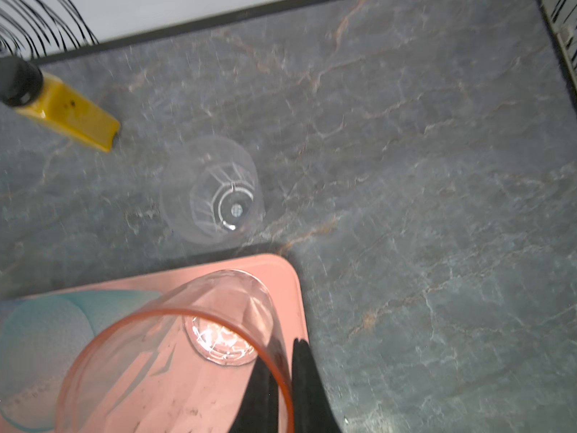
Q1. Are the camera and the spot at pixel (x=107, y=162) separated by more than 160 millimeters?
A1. yep

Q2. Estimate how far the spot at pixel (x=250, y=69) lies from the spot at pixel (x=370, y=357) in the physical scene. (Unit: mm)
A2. 341 millimeters

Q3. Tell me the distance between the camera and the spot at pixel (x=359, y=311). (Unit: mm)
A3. 256 millimeters

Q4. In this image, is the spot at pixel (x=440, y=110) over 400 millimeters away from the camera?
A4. nope

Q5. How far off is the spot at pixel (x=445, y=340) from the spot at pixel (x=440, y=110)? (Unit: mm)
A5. 231 millimeters

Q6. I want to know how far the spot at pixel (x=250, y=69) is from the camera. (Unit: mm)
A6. 307 millimeters

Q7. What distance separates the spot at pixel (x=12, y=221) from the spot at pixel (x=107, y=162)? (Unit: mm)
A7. 143 millimeters

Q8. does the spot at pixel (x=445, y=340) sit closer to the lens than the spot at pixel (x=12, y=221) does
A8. yep

